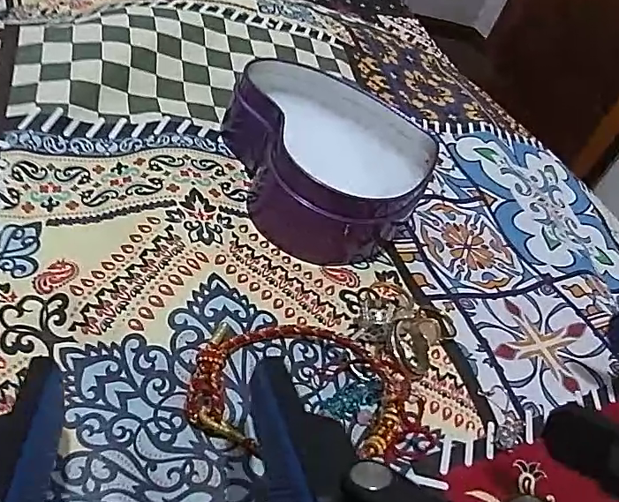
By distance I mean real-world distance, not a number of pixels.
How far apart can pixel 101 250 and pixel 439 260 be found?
0.153 meters

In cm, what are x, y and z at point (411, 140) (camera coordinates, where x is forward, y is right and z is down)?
(26.3, 5.2, -5.3)

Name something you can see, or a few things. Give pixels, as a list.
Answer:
- purple heart-shaped box (334, 176)

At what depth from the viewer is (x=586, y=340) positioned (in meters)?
0.226

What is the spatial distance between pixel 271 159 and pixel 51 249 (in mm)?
89

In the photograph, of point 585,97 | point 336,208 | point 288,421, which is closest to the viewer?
point 288,421

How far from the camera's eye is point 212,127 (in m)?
0.249

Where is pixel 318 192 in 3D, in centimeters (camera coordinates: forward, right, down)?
(19.5, 0.3, -2.1)

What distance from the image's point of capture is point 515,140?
0.375m

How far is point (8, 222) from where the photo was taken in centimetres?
17.7

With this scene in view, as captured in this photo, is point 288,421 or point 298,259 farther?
point 298,259

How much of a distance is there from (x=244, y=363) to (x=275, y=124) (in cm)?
9.7

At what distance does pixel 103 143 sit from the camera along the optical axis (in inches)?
8.60

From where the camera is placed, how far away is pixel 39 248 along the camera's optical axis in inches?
6.89

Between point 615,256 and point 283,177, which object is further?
point 615,256

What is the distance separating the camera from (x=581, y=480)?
167 mm

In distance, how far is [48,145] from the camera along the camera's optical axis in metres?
0.204

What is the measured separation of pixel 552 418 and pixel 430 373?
55 mm
